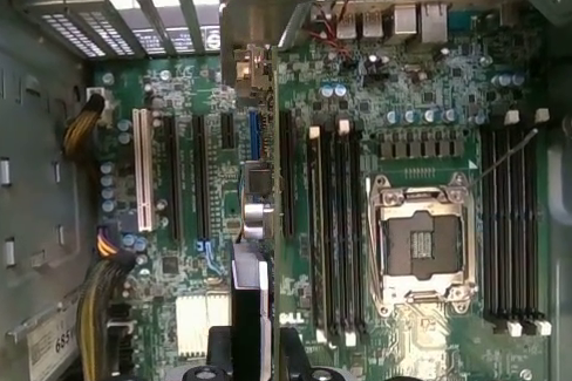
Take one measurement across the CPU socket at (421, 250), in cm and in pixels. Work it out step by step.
Physical span ≈ 8.2 cm
Endpoints: (420, 187), (423, 300)
Span in pixels = √((423 - 420)² + (300 - 187)²) = 113 px
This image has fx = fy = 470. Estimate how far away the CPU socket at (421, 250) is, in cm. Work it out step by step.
Distance = focal length · physical span / span in pixels = 470 · 8.2 / 113 = 34.1 cm
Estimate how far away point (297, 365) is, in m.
0.12
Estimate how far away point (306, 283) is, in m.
0.34
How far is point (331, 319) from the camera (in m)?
0.33
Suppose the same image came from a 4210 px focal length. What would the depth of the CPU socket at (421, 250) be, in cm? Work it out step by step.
Distance = focal length · physical span / span in pixels = 4210 · 8.2 / 113 = 305.5 cm
